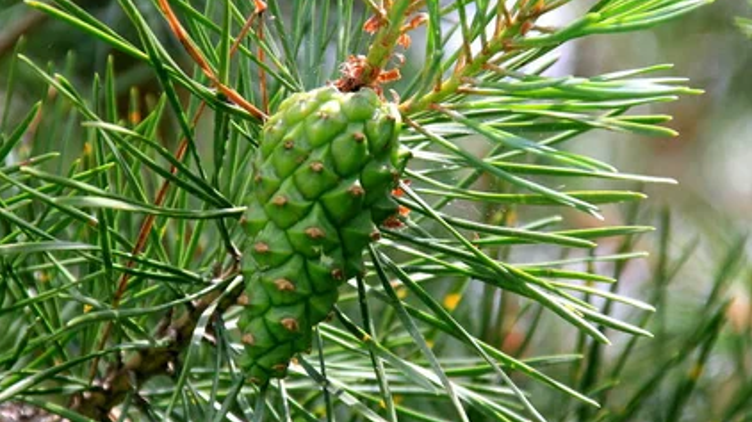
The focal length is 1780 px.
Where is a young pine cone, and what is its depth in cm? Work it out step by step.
Location: (312, 218)
Opposite edges: (255, 381), (362, 89)
Span in pixels = √((362 - 255)² + (381 - 89)²) = 311 px
True span ≈ 4.6 cm
Depth = focal length × true span / span in pixels = 1780 × 4.6 / 311 = 26.3 cm
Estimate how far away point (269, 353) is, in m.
0.27
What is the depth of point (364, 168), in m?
0.26
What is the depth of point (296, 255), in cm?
26.4
